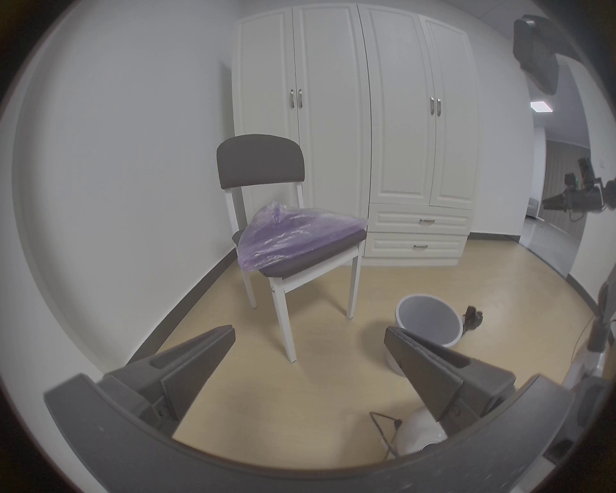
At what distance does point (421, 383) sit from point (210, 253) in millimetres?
1183

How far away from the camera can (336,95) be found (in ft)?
2.26

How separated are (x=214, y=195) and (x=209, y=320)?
2.601 feet

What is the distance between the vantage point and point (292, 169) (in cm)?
70.2

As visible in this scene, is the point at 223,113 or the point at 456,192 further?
the point at 223,113

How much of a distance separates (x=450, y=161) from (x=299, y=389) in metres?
1.37

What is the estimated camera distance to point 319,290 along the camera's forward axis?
3.101ft

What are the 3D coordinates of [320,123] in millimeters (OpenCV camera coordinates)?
(70, -674, 771)

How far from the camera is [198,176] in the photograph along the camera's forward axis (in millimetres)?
855

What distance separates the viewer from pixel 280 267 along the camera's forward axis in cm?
37.0

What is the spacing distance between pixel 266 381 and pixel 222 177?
756 mm

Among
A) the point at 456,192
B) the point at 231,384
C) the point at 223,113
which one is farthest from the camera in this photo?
the point at 223,113

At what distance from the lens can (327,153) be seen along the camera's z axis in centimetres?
84.3

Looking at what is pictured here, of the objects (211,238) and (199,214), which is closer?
(199,214)

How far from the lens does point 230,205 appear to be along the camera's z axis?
601 millimetres

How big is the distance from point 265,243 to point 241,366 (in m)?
0.52

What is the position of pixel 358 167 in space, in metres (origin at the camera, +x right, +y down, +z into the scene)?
(0.285, -0.450, 0.852)

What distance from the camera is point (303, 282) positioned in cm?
44.9

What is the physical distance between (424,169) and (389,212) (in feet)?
1.11

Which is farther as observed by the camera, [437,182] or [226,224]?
[226,224]

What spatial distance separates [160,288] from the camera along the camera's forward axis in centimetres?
61.6

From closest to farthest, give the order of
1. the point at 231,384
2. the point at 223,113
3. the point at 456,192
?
the point at 231,384
the point at 456,192
the point at 223,113

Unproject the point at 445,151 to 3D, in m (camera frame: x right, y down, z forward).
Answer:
(0.817, -0.570, 0.716)
